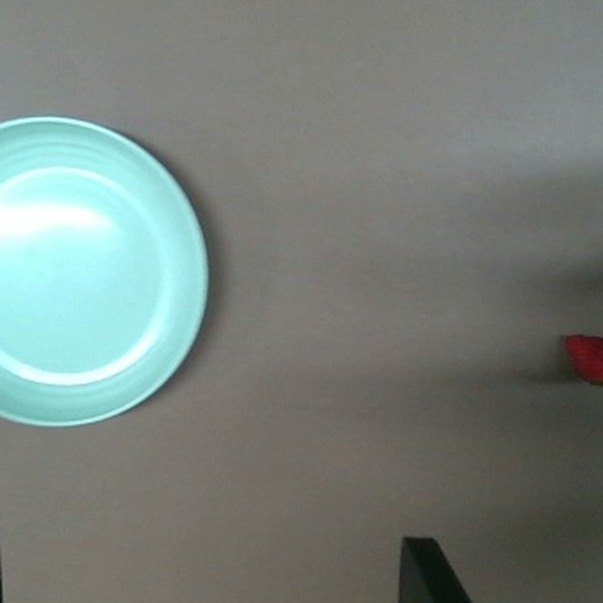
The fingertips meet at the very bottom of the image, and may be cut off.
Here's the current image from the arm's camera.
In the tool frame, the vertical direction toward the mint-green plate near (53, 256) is up.
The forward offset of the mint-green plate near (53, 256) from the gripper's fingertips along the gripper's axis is 29 cm.
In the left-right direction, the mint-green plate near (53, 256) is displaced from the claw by 12 cm left.
